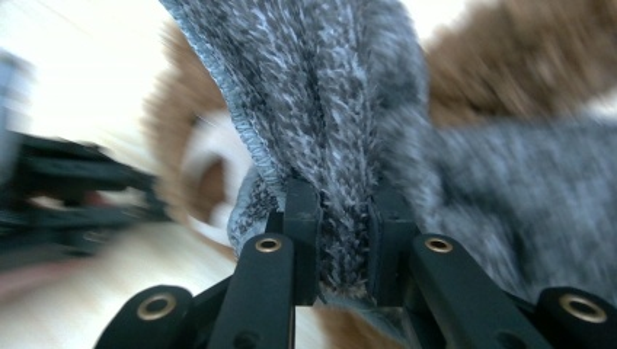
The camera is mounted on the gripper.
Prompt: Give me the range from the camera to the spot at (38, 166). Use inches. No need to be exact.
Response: 7 in

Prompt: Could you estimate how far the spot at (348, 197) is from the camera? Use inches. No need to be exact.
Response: 3 in

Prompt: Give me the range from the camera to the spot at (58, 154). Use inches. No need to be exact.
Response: 8 in

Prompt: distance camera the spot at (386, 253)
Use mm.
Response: 75 mm

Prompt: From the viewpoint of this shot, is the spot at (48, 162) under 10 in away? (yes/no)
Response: yes

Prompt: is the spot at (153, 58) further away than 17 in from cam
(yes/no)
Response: no

